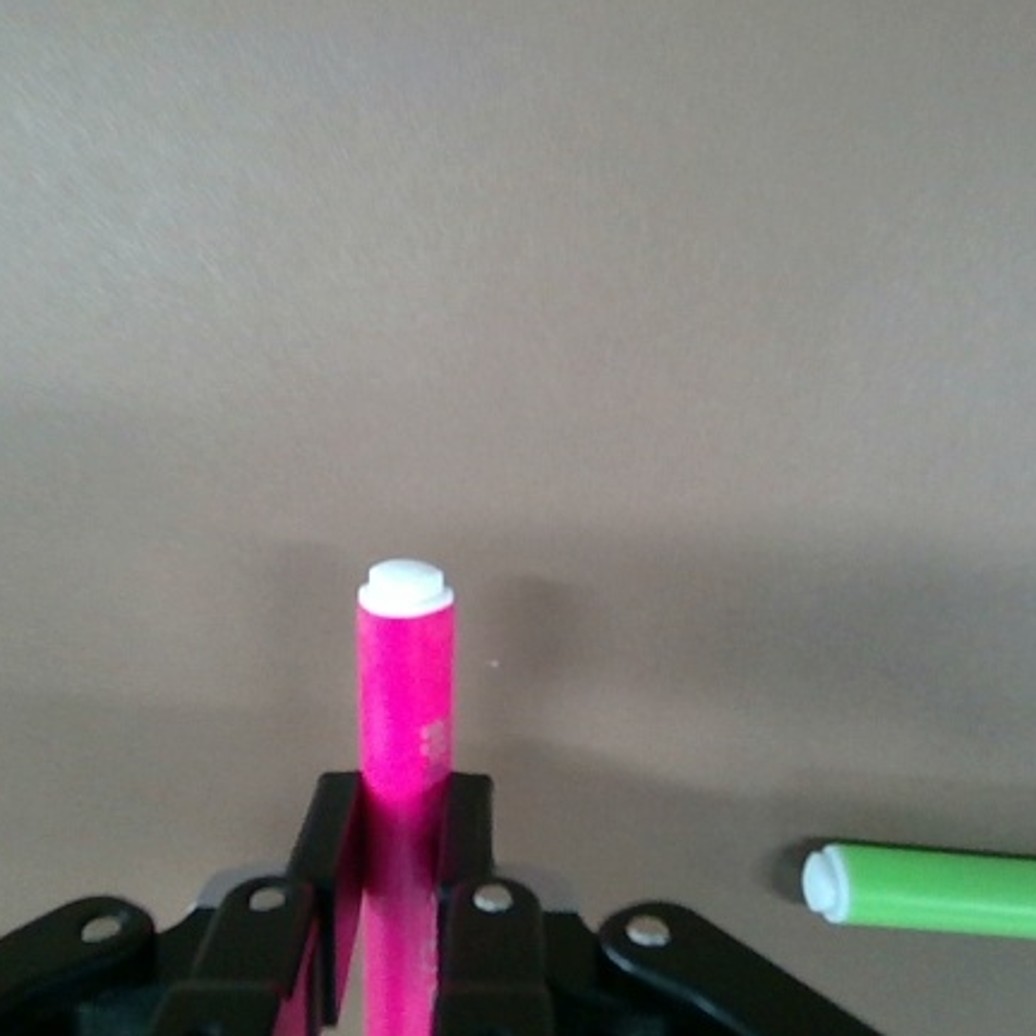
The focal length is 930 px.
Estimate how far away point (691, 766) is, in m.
0.195
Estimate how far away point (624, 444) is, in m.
0.188
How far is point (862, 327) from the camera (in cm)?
18.3
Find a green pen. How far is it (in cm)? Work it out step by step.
Pixel: (1018, 898)
Opposite edges: (1013, 938), (1020, 856)
Apparent span = sqrt((1020 - 1013)**2 + (938 - 856)**2) = 82 px
Actual span ~ 1.6 cm
Depth = focal length * actual span / apparent span = 930 * 1.6 / 82 = 18.1 cm
